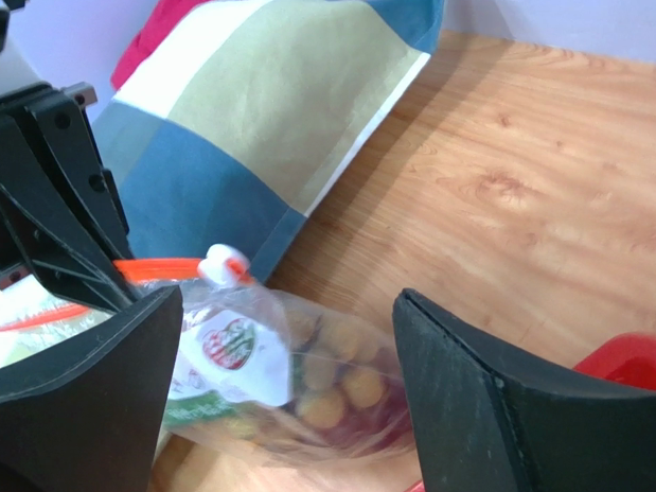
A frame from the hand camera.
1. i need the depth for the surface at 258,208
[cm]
40.7
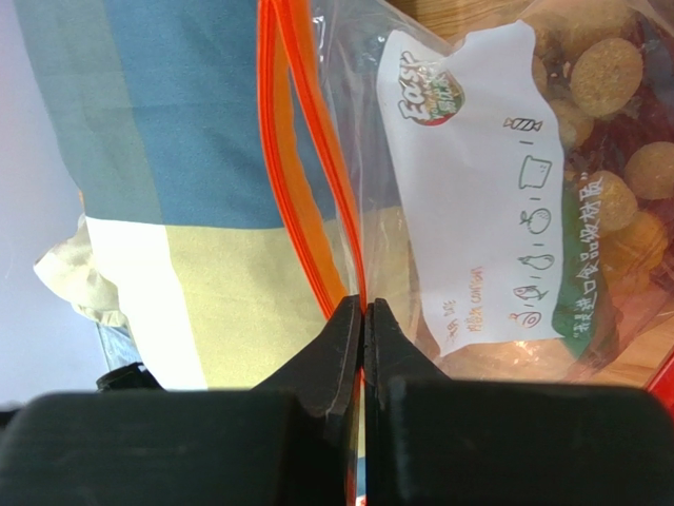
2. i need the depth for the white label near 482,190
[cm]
17.2
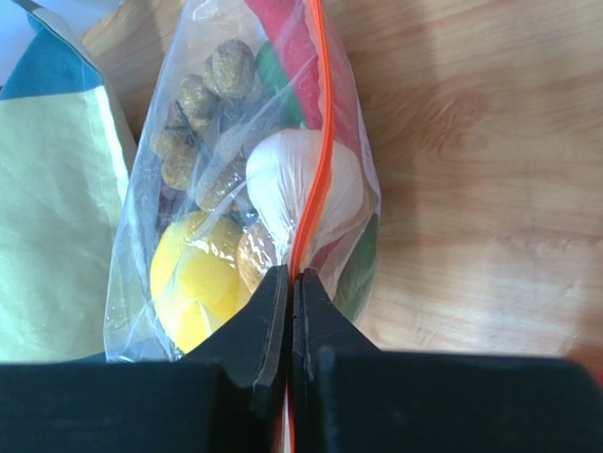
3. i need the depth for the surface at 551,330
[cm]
20.3
